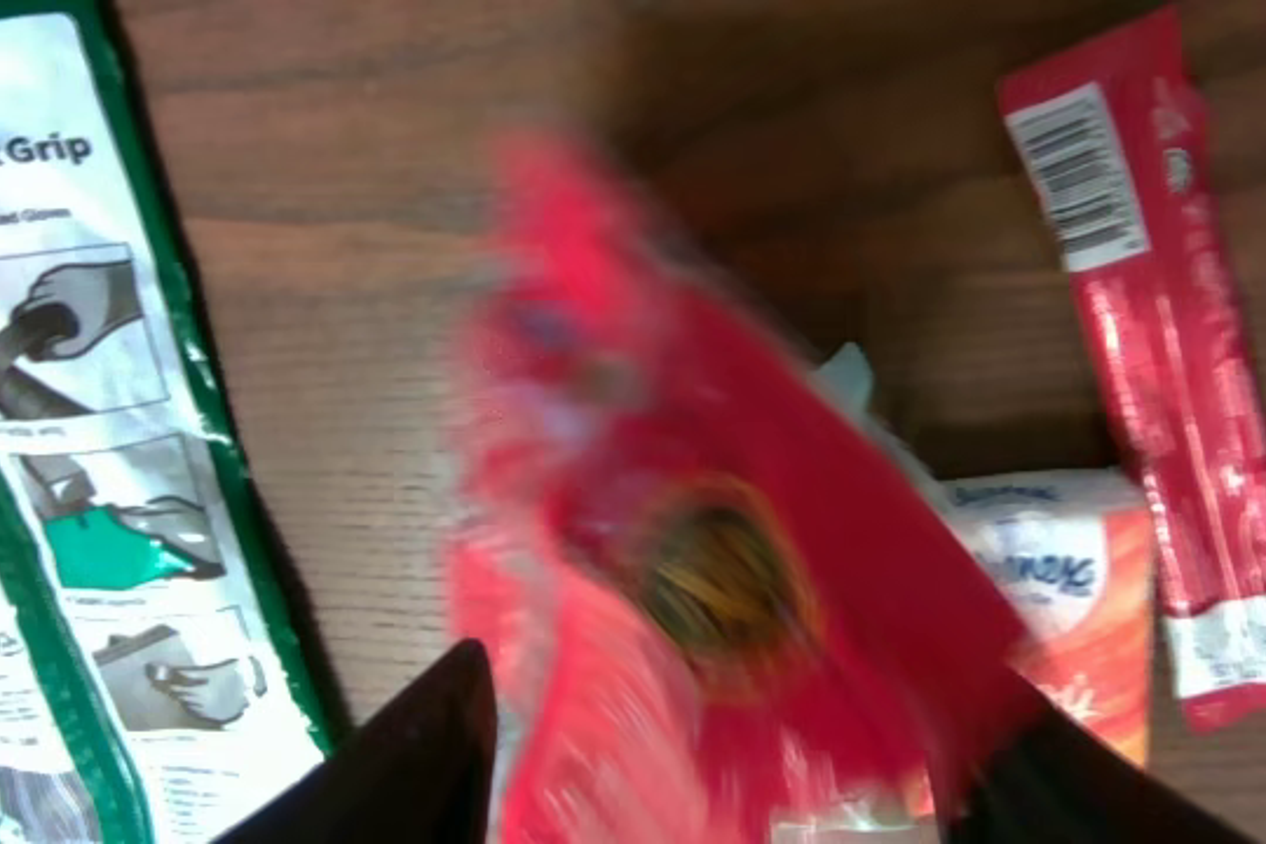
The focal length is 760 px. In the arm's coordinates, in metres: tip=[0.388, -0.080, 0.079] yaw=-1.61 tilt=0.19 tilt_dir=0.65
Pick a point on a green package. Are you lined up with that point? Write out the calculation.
Green package: at (134, 716)
Where the gripper would land: (733, 463)
Gap right in the picture ≈ -0.167 m
Gap up in the picture ≈ -0.083 m
Picture right, in the arm's axes = (cos(yaw), sin(yaw)) = (cos(-1.61), sin(-1.61)) = (-0.039, -0.999)
Picture up, in the arm's axes = (-sin(yaw), cos(yaw)) = (0.999, -0.039)
Move = gap right × picture right + gap up × picture up = -0.167 × (-0.039, -0.999) + (-0.083) × (0.999, -0.039) = (-0.076, 0.170) m
New position = tip + move = (0.388, -0.080) + (-0.076, 0.170) = (0.312, 0.090) m
Length of the move = √((-0.076)² + 0.170²) = 0.186 m
Lined up (within 0.02 m)? 0.186 ≥ 0.02, so no
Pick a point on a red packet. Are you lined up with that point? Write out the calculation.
Red packet: at (1103, 109)
Where the gripper would land: (733, 463)
Gap right in the picture ≈ 0.069 m
Gap up in the picture ≈ 0.077 m
Picture right, in the arm's axes = (cos(yaw), sin(yaw)) = (cos(-1.61), sin(-1.61)) = (-0.039, -0.999)
Picture up, in the arm's axes = (-sin(yaw), cos(yaw)) = (0.999, -0.039)
Move = gap right × picture right + gap up × picture up = 0.069 × (-0.039, -0.999) + 0.077 × (0.999, -0.039) = (0.074, -0.072) m
New position = tip + move = (0.388, -0.080) + (0.074, -0.072) = (0.462, -0.152) m
Length of the move = √(0.074² + (-0.072)²) = 0.103 m
Lined up (within 0.02 m)? 0.103 ≥ 0.02, so no
